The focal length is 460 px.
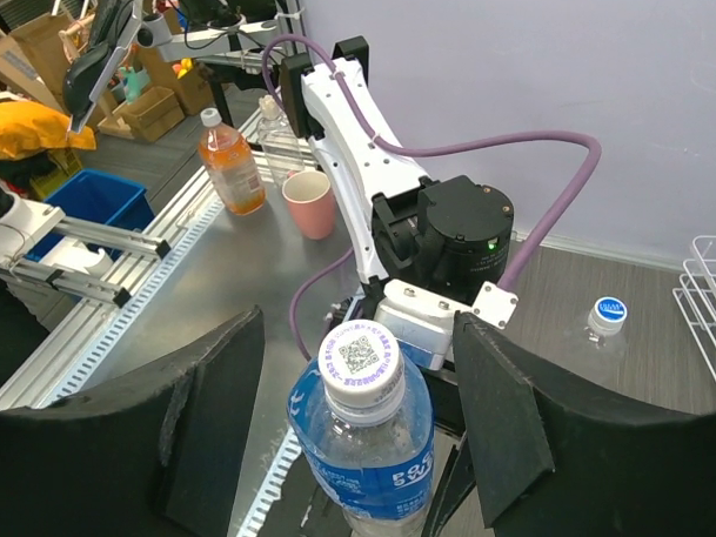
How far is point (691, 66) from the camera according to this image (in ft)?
1.813

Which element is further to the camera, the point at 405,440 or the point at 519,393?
the point at 405,440

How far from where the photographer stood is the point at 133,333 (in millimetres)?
761

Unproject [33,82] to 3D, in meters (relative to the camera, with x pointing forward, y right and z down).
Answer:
(2.397, -1.695, -0.971)

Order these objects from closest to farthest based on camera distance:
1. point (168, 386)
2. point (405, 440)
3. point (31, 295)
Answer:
point (168, 386) < point (405, 440) < point (31, 295)

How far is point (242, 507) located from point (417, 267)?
42.3 cm

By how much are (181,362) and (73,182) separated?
6.094 feet

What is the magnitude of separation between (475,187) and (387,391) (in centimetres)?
19.2

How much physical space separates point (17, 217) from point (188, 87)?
2047 mm

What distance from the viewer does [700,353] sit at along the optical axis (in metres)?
0.620

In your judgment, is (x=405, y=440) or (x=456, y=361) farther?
(x=405, y=440)

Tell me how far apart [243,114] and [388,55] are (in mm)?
2054

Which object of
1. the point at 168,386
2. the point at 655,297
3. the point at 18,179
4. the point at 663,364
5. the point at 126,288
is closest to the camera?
the point at 168,386

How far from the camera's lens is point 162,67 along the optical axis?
2.592 m

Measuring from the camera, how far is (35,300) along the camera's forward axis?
1.893 metres

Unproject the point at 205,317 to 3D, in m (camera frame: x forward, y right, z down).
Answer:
(0.764, -0.252, 0.081)

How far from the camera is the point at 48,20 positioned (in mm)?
2349

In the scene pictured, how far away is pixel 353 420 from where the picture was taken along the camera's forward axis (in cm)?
17.1

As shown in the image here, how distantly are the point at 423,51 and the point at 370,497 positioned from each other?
0.640 metres

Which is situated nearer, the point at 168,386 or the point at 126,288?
the point at 168,386

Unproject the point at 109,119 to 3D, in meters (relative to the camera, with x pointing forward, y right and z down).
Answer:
(2.693, -1.456, -0.877)

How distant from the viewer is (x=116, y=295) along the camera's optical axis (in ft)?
2.571

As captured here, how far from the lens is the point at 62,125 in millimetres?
2136
